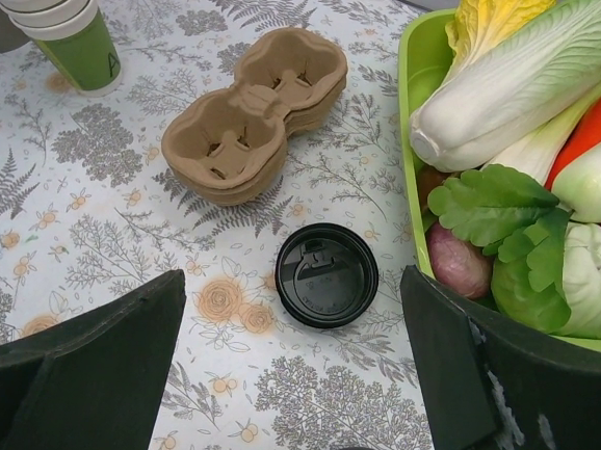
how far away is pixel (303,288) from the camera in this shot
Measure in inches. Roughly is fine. 14
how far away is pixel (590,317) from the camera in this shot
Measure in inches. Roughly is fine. 11
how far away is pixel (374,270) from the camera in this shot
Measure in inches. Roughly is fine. 15
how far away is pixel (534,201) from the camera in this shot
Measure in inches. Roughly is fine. 12
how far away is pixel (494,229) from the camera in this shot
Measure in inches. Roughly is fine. 12
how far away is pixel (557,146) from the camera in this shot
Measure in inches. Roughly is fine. 14
